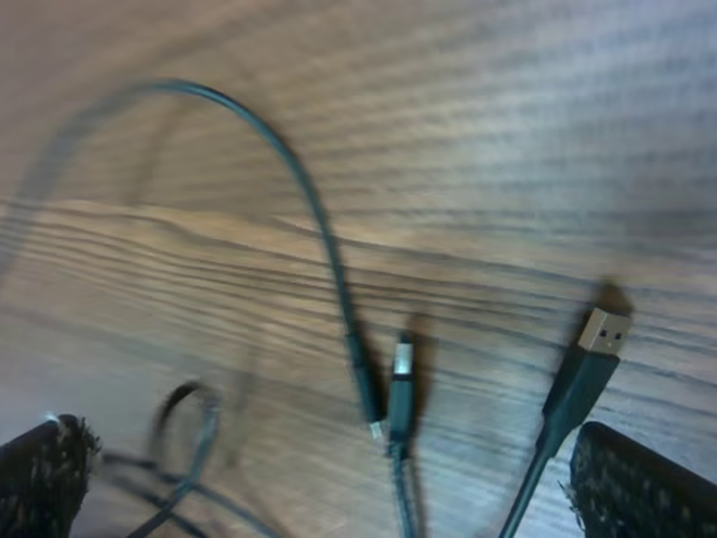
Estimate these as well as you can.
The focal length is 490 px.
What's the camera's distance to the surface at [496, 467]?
The surface at [496, 467] sits about 6.9 inches away.

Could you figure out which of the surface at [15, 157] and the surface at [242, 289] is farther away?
the surface at [15, 157]

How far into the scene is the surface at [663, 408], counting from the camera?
It's 5.8 inches away.

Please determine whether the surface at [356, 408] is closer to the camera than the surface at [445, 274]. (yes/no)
No

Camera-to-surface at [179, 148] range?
It's 8.6 inches away.

